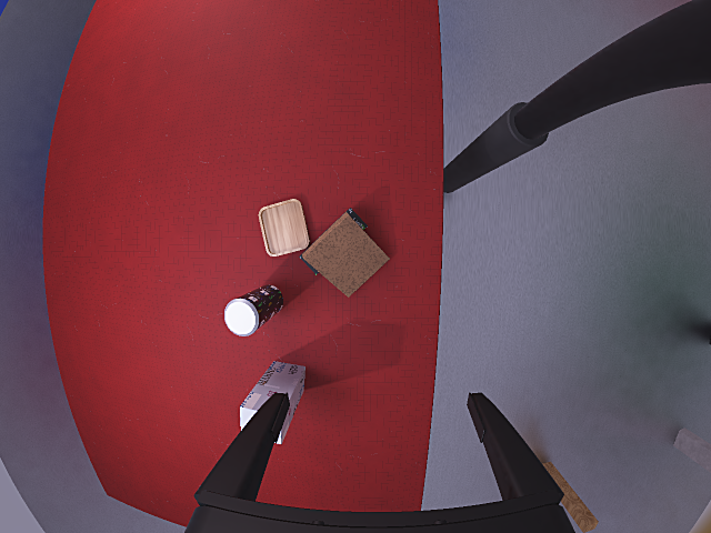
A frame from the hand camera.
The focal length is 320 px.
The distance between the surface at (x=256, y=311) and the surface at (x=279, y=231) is 16.6 cm.
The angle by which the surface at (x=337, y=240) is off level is 28 deg.
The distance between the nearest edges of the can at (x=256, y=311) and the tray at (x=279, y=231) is 5.0 cm.
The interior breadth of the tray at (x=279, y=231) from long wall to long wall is 6.9 cm.
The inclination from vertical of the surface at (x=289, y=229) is 90 deg.
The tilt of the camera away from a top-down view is 6 deg.
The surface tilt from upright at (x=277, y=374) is 0 deg.
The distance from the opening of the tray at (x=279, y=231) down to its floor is 0.8 cm.
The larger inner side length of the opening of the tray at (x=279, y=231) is 7.8 cm.
